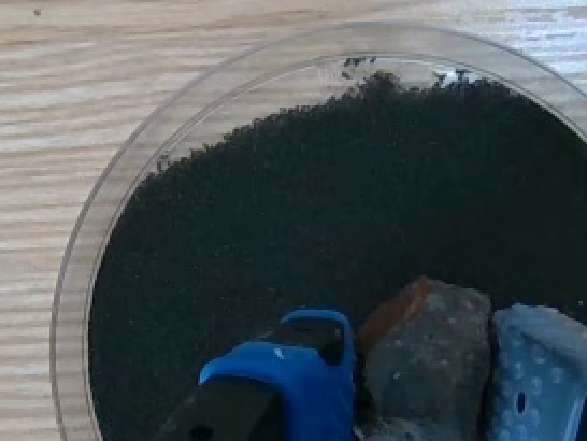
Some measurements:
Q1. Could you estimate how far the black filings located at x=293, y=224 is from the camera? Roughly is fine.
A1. approximately 13cm

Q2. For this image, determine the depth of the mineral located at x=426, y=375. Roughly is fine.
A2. approximately 13cm

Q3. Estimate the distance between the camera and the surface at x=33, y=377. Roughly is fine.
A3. approximately 13cm

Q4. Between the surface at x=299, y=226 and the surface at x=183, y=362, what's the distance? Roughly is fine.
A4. approximately 3cm

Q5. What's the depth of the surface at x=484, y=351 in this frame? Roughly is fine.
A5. approximately 13cm

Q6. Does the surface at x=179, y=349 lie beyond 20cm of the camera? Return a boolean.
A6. false

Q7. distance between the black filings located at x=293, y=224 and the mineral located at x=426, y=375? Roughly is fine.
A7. approximately 3cm

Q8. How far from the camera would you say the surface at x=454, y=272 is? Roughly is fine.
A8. approximately 13cm

